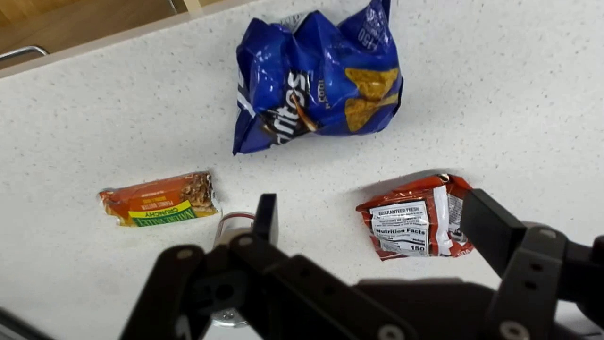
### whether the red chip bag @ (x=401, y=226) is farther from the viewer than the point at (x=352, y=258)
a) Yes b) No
b) No

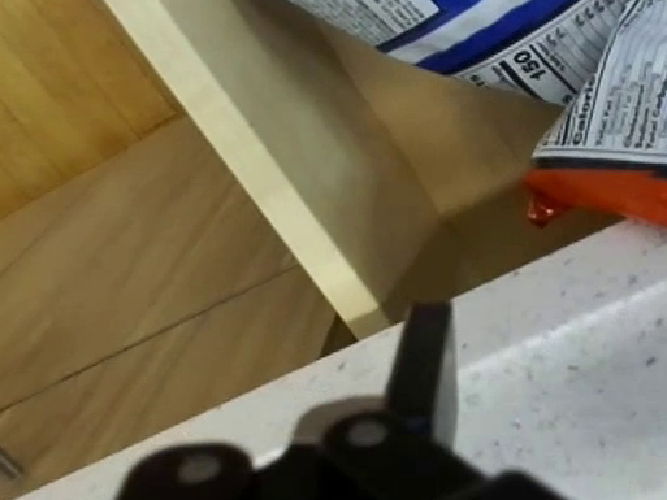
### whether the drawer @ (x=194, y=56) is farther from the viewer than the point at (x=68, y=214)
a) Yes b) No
b) No

